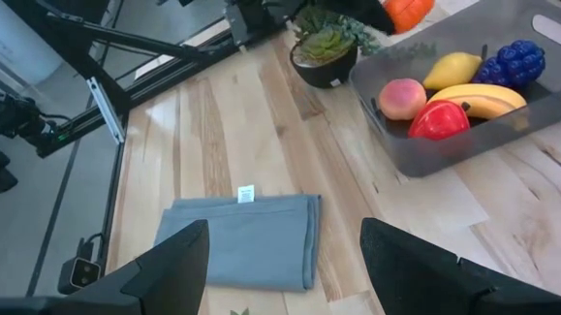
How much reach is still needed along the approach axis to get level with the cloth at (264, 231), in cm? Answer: 24.3
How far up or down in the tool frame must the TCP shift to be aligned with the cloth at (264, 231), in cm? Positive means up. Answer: -14.3
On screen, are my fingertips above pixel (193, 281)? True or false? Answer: True.
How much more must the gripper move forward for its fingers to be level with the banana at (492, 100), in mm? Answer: 239
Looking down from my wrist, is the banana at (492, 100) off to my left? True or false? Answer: False.
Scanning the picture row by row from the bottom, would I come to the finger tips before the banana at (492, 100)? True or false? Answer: True.
